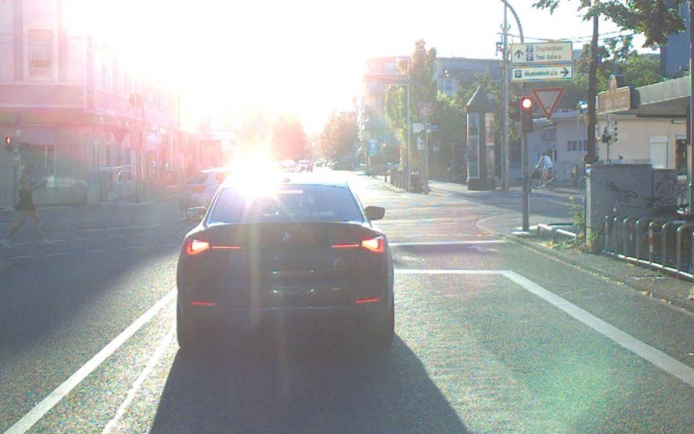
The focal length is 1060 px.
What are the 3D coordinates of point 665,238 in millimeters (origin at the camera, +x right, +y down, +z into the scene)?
(5586, 366, 18433)

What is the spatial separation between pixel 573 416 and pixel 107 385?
10.9ft

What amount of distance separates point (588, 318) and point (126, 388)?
17.5 ft

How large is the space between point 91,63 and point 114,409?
1604 inches

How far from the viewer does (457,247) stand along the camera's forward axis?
20.5 m

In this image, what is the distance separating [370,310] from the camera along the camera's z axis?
334 inches

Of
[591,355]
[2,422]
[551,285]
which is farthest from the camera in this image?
[551,285]

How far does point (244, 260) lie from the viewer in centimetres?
841

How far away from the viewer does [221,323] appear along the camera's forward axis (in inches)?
336

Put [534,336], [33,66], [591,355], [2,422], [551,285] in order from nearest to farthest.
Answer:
[2,422] → [591,355] → [534,336] → [551,285] → [33,66]

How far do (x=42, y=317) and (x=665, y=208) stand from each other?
36.3 feet

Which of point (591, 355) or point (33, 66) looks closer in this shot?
point (591, 355)

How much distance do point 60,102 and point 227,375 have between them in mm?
39824

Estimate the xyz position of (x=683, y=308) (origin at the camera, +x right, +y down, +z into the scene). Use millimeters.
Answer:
(3796, 980, 11850)

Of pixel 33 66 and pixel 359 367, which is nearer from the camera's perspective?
pixel 359 367

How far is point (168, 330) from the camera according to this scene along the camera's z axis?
407 inches

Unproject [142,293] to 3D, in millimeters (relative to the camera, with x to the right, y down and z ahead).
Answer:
(-2540, 905, 13472)

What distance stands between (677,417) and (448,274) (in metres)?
8.81

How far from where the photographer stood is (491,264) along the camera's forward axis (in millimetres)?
16946

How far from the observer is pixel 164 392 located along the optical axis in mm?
7377

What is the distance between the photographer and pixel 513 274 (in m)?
15.5

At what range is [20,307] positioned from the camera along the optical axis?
496 inches

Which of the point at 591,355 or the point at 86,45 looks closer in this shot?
the point at 591,355
